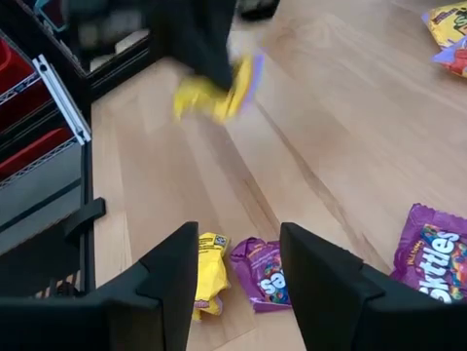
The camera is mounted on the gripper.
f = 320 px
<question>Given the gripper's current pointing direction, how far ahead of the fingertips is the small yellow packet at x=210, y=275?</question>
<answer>9.0cm</answer>
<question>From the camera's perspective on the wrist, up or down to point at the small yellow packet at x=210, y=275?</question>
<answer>down</answer>
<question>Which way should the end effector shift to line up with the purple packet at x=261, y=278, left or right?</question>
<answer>right</answer>
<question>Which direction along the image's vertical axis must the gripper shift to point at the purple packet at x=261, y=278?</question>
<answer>down</answer>
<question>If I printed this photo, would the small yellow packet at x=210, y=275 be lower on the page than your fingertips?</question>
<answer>yes</answer>
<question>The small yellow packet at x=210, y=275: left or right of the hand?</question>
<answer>left</answer>
